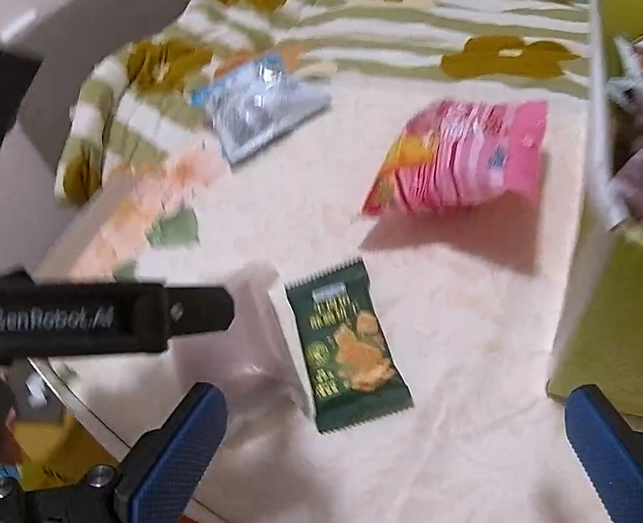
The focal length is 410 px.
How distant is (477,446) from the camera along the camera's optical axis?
0.166 meters

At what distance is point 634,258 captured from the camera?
85mm

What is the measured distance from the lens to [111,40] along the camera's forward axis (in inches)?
40.59

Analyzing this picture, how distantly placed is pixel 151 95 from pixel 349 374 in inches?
37.54

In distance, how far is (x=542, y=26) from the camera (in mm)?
729

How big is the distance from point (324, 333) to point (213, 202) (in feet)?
0.568

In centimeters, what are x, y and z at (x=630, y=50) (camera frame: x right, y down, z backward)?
(23.1, -17.1, -21.6)

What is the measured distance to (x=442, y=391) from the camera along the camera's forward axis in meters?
0.188

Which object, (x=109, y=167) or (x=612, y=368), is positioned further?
(x=109, y=167)

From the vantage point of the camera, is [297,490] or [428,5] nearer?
[297,490]

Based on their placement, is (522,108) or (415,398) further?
(522,108)

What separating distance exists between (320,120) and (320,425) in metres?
0.278

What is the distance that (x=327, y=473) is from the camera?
179mm

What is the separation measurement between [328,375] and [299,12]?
1190mm

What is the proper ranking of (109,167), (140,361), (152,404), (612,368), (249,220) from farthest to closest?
(109,167) → (249,220) → (140,361) → (152,404) → (612,368)

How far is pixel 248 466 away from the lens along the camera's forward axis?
191 mm

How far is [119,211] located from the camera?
1.191ft

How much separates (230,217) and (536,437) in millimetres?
262

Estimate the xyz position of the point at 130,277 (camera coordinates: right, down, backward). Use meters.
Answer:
(-0.160, 0.012, -0.313)

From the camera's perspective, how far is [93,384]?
25.3cm

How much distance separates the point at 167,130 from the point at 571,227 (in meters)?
0.850

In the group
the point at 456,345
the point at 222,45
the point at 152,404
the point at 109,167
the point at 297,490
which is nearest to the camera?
the point at 297,490

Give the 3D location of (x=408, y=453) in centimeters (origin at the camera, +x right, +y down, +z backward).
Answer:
(3.8, 9.1, -17.4)
